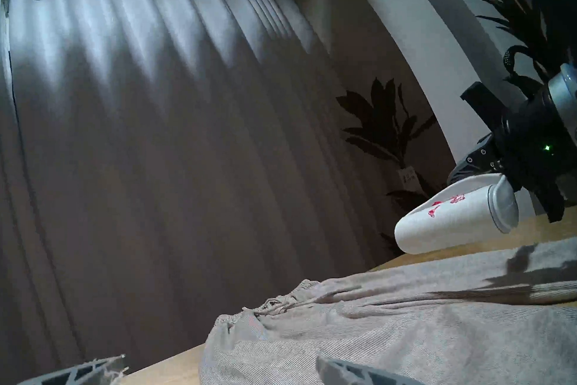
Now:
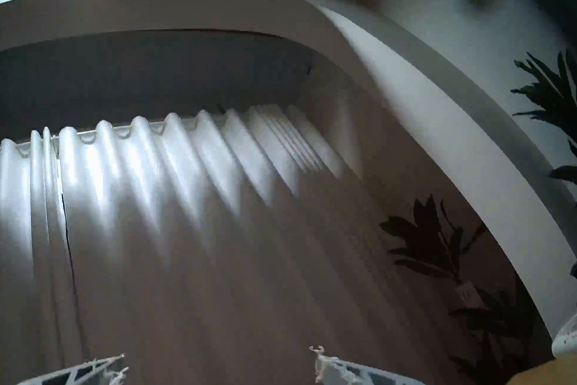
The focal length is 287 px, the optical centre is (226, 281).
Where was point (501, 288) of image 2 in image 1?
[441, 178]
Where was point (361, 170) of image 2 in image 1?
[331, 44]
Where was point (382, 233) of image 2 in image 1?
[339, 108]
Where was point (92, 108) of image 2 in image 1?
out of view
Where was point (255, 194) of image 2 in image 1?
[215, 53]
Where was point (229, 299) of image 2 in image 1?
[178, 159]
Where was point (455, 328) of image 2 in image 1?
[393, 212]
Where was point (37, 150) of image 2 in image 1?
out of view
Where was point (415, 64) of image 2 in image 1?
out of view
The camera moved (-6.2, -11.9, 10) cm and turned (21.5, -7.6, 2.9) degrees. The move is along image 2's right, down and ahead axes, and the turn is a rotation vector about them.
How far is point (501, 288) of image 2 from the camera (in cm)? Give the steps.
Match in image 1: (441, 178)
Lens distortion: too large to triangulate
Estimated depth: about 113.4 cm
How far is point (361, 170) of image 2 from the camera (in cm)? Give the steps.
Match in image 1: (331, 44)
Lens distortion: too large to triangulate
Estimated depth: about 186.6 cm
